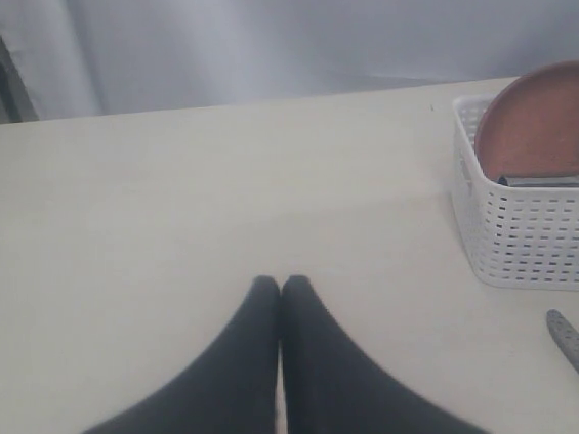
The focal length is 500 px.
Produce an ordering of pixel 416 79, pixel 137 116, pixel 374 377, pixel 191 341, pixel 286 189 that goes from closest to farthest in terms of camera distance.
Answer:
pixel 374 377 → pixel 191 341 → pixel 286 189 → pixel 137 116 → pixel 416 79

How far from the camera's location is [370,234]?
0.431 m

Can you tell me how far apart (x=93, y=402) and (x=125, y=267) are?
0.398 feet

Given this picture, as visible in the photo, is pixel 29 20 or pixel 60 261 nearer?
pixel 60 261

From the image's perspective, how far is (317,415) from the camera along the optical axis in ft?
0.202

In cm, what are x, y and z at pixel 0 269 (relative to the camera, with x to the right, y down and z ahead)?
(-23.7, 4.3, 41.9)

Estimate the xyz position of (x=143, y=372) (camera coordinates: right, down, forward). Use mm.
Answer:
(-94, 99, 332)

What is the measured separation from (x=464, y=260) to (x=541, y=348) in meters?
0.088

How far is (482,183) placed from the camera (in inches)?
13.25

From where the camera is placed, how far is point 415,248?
0.415 meters

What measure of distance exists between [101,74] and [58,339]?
462 millimetres

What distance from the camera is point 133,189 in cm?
50.7

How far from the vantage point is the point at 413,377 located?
319 mm

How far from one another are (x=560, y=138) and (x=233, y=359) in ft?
1.175

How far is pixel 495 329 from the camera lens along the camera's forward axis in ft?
1.134

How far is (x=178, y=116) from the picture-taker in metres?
0.645

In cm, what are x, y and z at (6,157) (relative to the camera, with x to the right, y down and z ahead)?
(-32.4, -6.9, 57.7)

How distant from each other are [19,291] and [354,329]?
0.849 feet

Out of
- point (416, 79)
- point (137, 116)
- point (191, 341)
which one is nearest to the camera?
point (191, 341)

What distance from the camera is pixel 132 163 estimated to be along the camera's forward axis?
55.2cm

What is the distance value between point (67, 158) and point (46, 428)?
343 mm

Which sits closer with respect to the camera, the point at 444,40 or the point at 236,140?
the point at 236,140
